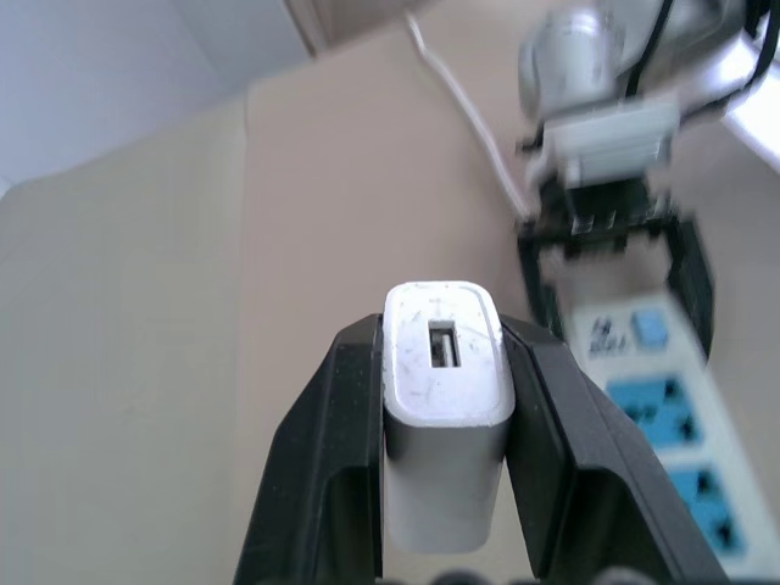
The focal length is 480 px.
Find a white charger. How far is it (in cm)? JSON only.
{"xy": [445, 416], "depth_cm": 7.3}
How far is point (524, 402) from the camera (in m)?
0.07
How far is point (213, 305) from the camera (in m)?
0.41
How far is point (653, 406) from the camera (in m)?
0.21
